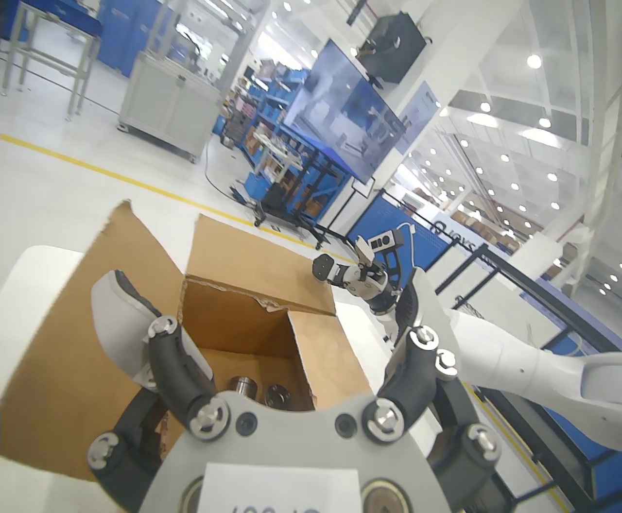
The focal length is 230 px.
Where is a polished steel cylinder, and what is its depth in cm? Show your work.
Pixel: (243, 385)
Opposite edges: (230, 380), (256, 391)
Size in pixels = √((256 − 230)² + (391 − 380)²) = 28 px
Actual size ≈ 4.5 cm
Distance from the camera = focal length × actual size ÷ size in pixels = 230 × 4.5 ÷ 28 = 37.0 cm
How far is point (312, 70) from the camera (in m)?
2.06
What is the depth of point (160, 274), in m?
0.24
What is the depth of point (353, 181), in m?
3.37
